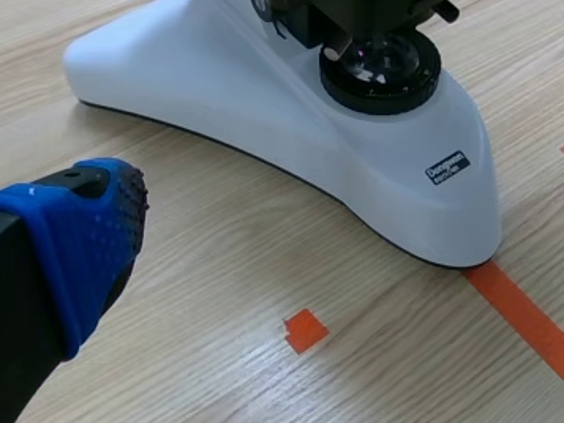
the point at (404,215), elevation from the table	4.2 cm
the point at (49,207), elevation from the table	23.4 cm
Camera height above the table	30.5 cm
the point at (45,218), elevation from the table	23.3 cm
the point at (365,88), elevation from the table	8.4 cm
